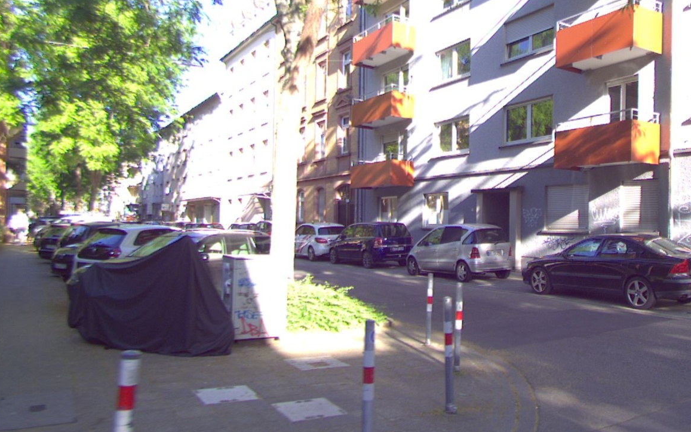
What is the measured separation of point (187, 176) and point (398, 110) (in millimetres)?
41792

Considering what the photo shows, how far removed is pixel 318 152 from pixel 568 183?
739 inches

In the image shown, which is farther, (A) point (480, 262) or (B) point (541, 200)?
(B) point (541, 200)

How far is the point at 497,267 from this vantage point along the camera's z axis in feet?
53.3

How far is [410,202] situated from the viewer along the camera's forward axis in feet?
82.4

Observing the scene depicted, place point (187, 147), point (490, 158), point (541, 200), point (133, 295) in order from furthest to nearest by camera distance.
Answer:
point (187, 147) > point (490, 158) > point (541, 200) > point (133, 295)

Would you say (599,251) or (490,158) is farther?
(490,158)

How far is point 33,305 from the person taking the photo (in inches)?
427

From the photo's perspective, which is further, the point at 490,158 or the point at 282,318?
the point at 490,158

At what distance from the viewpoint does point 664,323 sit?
9.29 m

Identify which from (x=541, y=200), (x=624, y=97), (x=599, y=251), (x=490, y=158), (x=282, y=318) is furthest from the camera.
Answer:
(x=490, y=158)

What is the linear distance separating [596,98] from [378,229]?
857 centimetres

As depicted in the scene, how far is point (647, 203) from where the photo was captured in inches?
582

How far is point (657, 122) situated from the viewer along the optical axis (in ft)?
46.4

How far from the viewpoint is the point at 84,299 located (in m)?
7.66

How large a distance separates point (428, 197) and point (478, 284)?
916 cm

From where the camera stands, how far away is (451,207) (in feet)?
73.5

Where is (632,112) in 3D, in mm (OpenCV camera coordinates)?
(8769, -3049, 17153)

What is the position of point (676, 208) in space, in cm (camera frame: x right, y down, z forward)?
(824, -17, 1384)

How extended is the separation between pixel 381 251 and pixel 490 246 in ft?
17.6

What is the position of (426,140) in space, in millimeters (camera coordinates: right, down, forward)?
(3330, -2979, 24123)

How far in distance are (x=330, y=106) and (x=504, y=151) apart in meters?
14.6

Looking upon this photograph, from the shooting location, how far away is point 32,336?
7.96 m
